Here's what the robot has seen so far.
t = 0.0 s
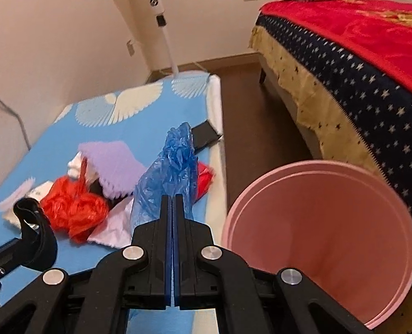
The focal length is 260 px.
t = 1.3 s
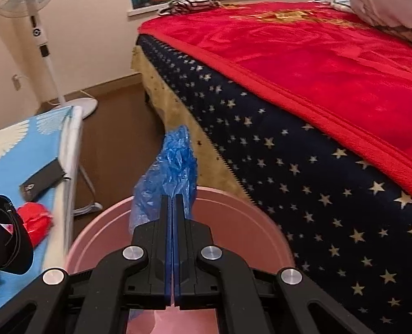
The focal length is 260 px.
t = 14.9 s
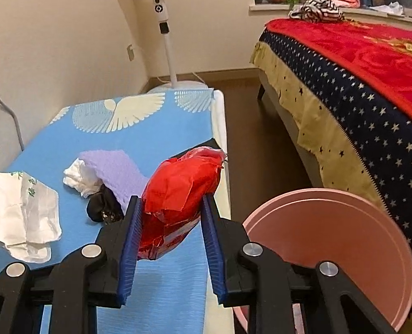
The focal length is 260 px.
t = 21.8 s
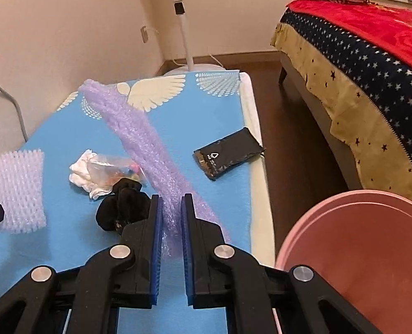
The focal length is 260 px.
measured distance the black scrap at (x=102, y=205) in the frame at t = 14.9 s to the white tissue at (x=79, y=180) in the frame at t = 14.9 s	99 millimeters
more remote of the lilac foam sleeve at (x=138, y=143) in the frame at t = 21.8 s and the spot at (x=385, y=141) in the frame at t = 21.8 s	the spot at (x=385, y=141) in the frame at t = 21.8 s
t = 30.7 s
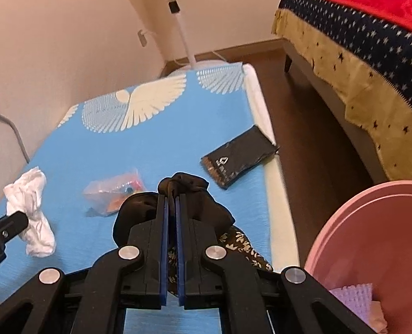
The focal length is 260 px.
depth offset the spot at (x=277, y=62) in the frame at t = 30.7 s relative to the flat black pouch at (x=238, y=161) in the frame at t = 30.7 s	1029 millimeters
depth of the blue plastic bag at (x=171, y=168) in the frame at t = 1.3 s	154 millimeters
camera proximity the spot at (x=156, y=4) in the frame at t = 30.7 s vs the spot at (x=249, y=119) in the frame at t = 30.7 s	the spot at (x=249, y=119) in the frame at t = 30.7 s
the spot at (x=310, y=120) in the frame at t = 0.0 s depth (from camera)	585 millimeters
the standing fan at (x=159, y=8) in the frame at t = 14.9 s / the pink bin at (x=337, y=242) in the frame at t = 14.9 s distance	1375 millimeters
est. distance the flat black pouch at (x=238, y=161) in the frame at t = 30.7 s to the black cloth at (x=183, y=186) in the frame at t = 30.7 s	176 millimeters
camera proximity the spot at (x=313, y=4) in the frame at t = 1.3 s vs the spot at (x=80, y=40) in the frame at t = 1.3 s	the spot at (x=313, y=4) in the frame at t = 1.3 s
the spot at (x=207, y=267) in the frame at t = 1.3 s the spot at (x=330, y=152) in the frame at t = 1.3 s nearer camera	the spot at (x=207, y=267) in the frame at t = 1.3 s
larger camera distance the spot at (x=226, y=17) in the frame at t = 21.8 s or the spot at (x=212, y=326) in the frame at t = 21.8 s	the spot at (x=226, y=17) in the frame at t = 21.8 s
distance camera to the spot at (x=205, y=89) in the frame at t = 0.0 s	554 millimeters
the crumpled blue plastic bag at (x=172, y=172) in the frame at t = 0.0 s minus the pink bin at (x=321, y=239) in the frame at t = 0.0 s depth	-253 millimeters
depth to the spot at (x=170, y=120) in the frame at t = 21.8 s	450 millimeters
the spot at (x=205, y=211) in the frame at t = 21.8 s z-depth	139 millimeters
